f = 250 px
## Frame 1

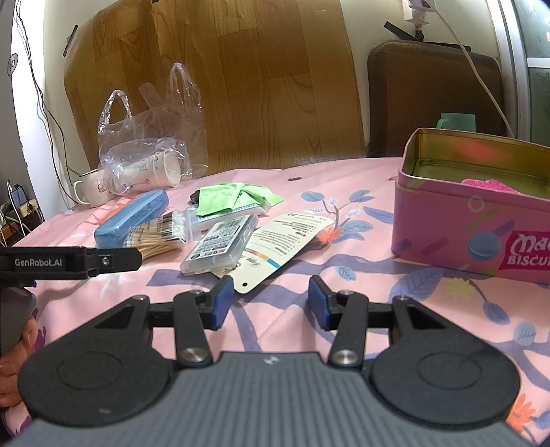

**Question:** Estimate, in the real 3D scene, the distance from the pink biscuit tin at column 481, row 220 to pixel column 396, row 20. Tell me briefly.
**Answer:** Close to 50.2 cm.

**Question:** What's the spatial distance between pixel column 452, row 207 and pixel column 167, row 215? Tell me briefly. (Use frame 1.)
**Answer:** Straight line: 29.0 cm.

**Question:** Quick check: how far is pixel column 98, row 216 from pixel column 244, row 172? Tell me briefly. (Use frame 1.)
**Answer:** Estimated: 31.6 cm.

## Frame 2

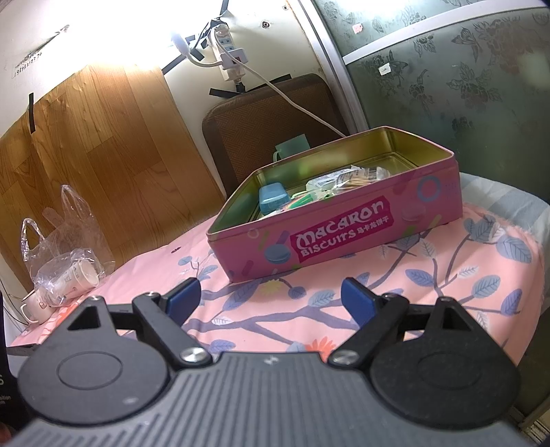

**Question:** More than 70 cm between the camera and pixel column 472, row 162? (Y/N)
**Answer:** N

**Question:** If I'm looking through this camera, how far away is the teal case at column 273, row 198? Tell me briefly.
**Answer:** Somewhere near 41.6 cm.

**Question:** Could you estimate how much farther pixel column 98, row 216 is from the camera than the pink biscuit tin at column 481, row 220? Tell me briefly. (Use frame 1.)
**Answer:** By about 29.6 cm.

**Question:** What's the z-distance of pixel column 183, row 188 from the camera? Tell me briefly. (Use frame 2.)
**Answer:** It's 63.1 cm away.

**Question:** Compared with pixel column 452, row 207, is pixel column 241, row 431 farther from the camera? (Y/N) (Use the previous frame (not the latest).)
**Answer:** N

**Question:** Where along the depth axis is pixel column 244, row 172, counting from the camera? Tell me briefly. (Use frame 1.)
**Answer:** Estimated at 50.5 cm.

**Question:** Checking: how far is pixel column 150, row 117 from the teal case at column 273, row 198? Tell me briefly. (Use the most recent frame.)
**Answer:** About 39.9 cm, straight-line.

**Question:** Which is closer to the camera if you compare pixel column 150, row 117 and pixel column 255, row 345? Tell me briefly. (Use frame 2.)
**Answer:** Pixel column 255, row 345 is the nearer one.

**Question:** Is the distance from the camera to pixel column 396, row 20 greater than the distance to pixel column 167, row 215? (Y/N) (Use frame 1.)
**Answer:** Y

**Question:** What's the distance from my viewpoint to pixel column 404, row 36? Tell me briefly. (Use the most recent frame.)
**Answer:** Estimated at 34.8 cm.

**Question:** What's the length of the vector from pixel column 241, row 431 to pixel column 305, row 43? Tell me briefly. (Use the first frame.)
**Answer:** Close to 56.1 cm.

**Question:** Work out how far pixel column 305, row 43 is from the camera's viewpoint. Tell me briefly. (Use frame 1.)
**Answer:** It's about 42.6 cm away.

